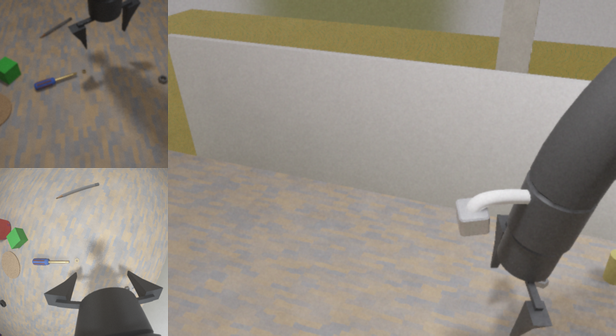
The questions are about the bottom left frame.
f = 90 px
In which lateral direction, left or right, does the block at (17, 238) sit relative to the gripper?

That's left.

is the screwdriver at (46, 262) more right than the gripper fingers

Nope.

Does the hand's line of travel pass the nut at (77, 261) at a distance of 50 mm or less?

Nope.

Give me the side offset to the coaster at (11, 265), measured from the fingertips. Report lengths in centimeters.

Estimate: 28.8 cm to the left.

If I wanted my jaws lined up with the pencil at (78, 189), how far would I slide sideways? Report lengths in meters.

I'd say 0.060 m to the left.

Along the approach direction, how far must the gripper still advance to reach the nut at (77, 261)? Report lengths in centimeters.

8.0 cm ahead.

